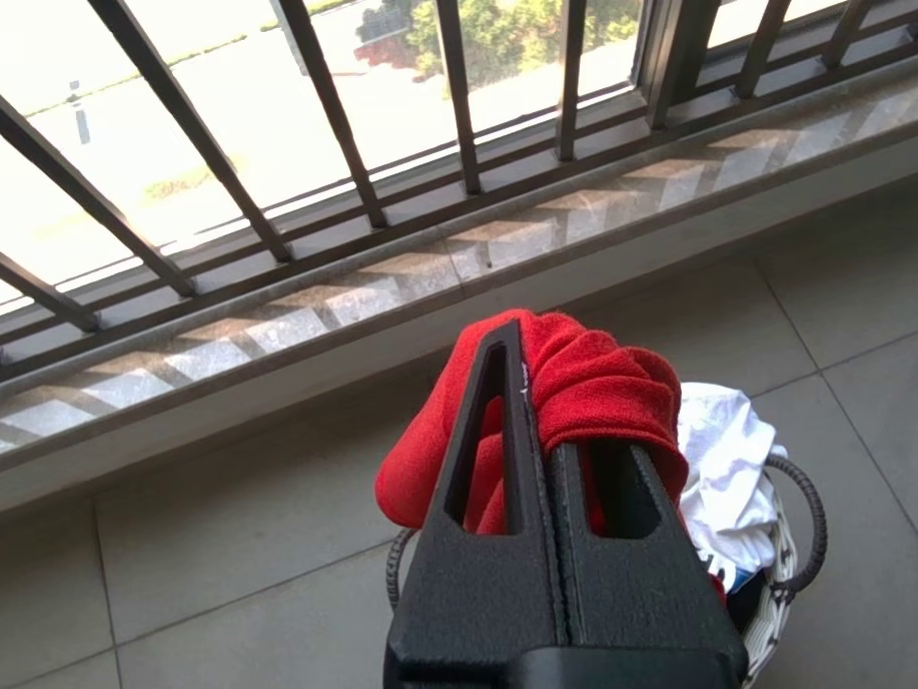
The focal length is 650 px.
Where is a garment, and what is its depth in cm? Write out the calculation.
Position in the image: (725, 434)
Edge pixels: (731, 389), (731, 592)
Span in pixels = 592 - 389 = 203 px
True span: about 20.9 cm
Distance from the camera = focal length * true span / span in pixels = 650 * 20.9 / 203 = 66.9 cm
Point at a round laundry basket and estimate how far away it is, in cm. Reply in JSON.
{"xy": [787, 577], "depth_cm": 65.3}
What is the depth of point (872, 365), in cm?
107.0
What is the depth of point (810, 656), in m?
0.942
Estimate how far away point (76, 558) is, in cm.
107.7
